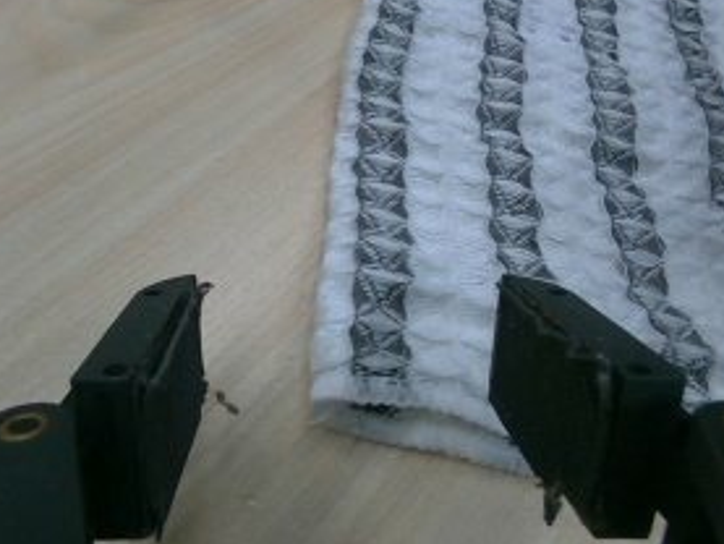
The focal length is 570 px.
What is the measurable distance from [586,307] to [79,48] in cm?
14.4

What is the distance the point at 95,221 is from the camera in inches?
5.01

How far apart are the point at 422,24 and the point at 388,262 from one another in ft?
0.31

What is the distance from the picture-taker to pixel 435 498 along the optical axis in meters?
0.12

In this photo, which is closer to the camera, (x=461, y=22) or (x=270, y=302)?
(x=270, y=302)

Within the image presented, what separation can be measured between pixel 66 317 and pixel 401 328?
0.235 feet

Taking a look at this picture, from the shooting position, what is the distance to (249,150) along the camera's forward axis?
0.15 meters

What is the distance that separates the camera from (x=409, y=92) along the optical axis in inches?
6.61

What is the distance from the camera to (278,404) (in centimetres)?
11.9

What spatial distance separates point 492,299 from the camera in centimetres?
13.3

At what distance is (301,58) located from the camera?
0.17 meters

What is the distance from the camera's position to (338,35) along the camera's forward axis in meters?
0.18

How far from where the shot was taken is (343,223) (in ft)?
0.45

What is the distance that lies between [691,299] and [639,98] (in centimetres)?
7.3

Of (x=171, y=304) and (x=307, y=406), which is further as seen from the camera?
(x=307, y=406)

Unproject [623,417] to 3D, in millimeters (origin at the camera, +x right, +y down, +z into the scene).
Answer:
(31, 17, 70)

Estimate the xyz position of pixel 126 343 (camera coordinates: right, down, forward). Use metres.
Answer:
(-0.030, 0.009, 0.070)

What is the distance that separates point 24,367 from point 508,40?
0.17 m

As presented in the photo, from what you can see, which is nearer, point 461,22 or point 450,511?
point 450,511

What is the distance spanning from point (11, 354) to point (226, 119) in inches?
3.16

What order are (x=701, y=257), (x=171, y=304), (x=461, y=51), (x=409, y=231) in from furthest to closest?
(x=461, y=51) → (x=701, y=257) → (x=409, y=231) → (x=171, y=304)

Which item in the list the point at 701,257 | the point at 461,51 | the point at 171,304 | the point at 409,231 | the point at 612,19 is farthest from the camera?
the point at 612,19

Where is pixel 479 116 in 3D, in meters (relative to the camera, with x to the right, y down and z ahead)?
(0.034, -0.045, 0.169)
